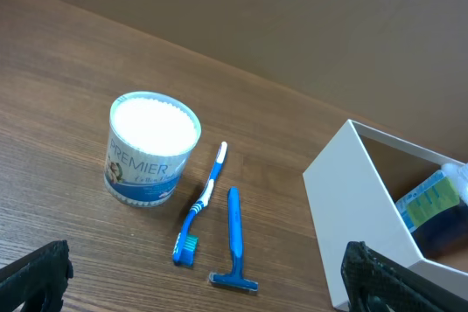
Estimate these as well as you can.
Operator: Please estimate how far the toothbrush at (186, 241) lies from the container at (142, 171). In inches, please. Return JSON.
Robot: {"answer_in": 2.9}
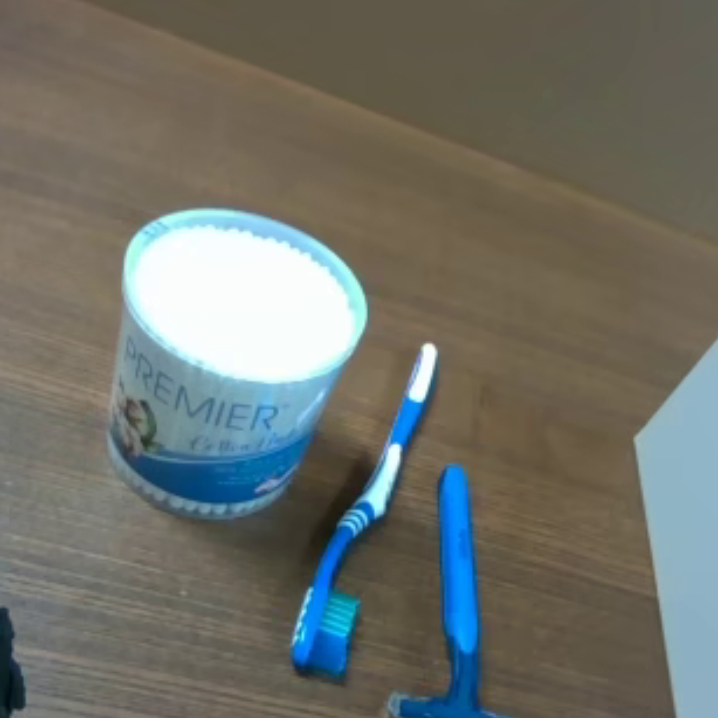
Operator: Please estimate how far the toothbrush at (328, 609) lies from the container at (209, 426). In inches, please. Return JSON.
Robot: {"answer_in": 2.9}
